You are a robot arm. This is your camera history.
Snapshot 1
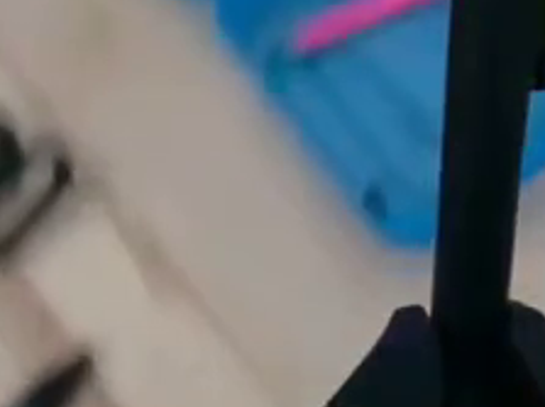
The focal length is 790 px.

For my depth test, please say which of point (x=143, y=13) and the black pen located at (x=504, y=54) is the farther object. point (x=143, y=13)
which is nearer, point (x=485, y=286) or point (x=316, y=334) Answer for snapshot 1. point (x=485, y=286)
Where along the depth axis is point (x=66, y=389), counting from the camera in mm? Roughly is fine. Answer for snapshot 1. 318 mm
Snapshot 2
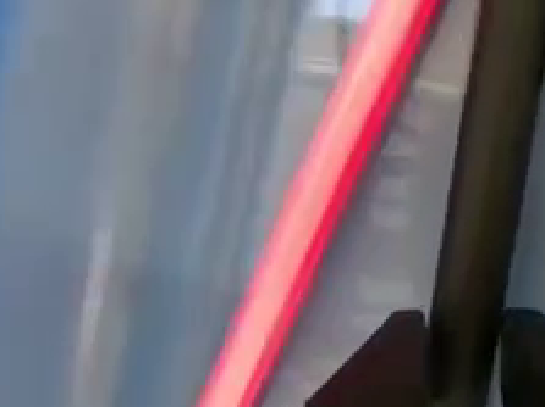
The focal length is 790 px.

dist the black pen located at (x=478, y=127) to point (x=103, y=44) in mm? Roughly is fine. 63 mm
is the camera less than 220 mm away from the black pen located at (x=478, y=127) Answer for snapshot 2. yes
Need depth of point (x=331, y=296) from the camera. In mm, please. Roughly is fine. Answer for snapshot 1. 306 mm
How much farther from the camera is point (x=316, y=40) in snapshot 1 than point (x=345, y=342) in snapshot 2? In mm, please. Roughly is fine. 239 mm
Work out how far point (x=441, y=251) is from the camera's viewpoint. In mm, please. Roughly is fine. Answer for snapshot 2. 100 mm
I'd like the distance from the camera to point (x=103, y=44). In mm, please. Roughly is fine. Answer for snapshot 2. 129 mm
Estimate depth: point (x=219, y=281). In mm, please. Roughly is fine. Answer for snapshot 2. 126 mm
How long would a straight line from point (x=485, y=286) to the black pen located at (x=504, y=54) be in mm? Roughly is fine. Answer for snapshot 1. 27 mm
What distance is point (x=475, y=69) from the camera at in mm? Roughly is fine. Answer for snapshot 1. 82 mm
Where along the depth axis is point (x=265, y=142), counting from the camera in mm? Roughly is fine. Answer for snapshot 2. 120 mm
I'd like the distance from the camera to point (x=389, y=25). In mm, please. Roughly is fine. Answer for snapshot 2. 100 mm
